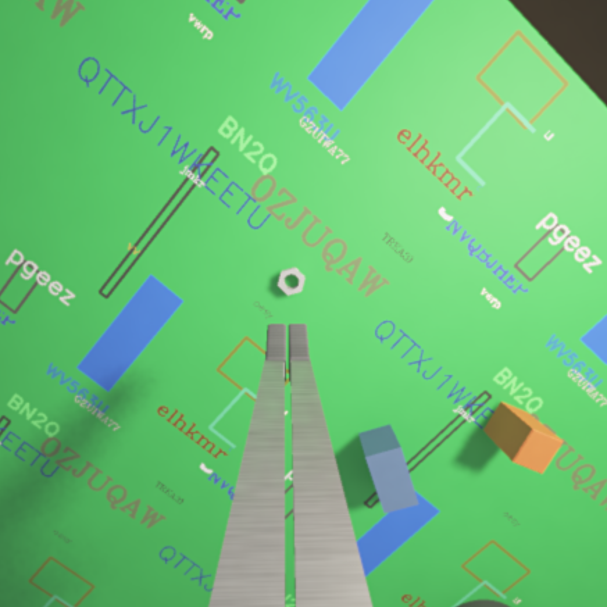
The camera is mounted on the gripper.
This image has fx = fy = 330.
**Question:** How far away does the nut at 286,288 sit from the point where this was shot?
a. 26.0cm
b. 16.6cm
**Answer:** a

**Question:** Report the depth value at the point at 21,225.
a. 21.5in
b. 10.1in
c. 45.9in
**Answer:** b

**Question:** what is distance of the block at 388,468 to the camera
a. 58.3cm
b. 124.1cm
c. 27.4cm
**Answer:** c

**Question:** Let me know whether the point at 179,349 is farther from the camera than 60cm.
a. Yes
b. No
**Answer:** b

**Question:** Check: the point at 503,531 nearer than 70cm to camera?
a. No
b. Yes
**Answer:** b

